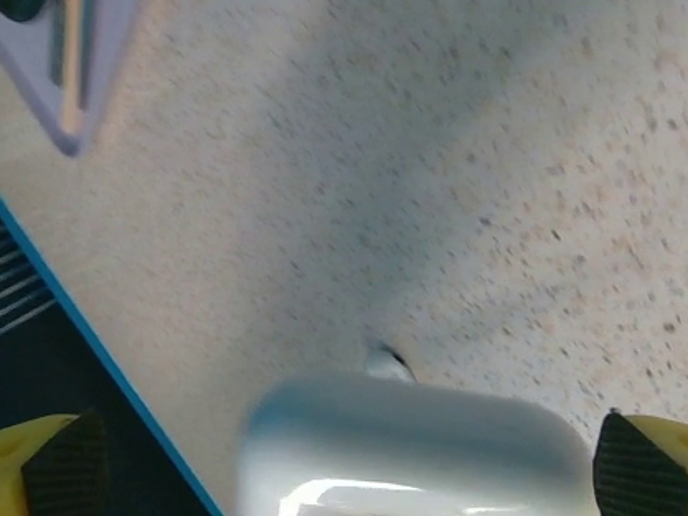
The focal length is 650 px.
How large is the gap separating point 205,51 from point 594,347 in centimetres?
22.9

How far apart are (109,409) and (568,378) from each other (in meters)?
0.602

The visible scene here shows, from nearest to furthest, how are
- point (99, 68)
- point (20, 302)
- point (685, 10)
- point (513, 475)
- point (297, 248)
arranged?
point (513, 475) → point (685, 10) → point (297, 248) → point (99, 68) → point (20, 302)

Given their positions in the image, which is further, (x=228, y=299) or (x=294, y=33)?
(x=228, y=299)

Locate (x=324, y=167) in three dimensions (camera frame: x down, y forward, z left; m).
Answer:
(-0.043, 0.304, 0.009)

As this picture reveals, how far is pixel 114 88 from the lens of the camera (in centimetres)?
40.5

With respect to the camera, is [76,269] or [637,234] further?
[76,269]

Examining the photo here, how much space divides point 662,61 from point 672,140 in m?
0.024

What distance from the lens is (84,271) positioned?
0.615 meters

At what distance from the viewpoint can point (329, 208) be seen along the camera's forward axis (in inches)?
12.47

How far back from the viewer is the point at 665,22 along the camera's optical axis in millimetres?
175

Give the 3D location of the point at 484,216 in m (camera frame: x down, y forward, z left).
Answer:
(-0.016, 0.253, -0.055)

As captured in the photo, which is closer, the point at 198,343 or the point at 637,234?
the point at 637,234

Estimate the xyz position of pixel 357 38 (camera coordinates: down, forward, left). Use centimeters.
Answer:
(-8.8, 25.2, -0.5)

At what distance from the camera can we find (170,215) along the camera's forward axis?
0.434m

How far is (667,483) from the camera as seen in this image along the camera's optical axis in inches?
3.01

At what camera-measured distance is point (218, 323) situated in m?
0.463

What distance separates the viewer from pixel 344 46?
10.21 inches

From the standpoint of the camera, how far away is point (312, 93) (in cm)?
28.5

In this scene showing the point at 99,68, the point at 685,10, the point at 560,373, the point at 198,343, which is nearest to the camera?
the point at 685,10

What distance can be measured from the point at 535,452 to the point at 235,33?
10.05 inches

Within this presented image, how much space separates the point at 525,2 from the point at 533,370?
0.150 m

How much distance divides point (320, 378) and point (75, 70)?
0.377 m
